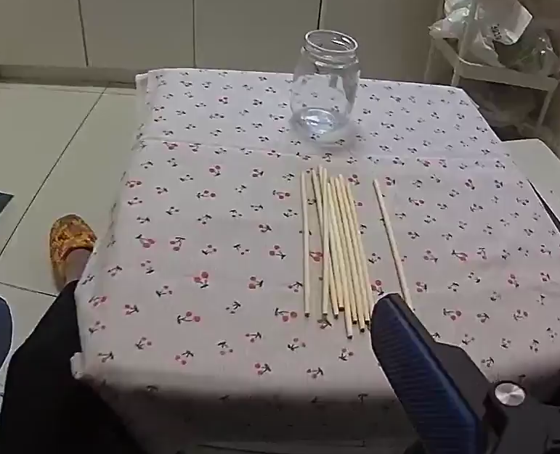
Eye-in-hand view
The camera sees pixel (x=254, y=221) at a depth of 17.7 inches.
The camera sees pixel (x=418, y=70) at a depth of 50.9 inches.
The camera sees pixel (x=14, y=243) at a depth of 36.1 inches.
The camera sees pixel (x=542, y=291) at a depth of 16.0 inches.
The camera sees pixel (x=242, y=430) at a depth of 13.3 inches.
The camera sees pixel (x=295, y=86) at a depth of 21.5 inches.
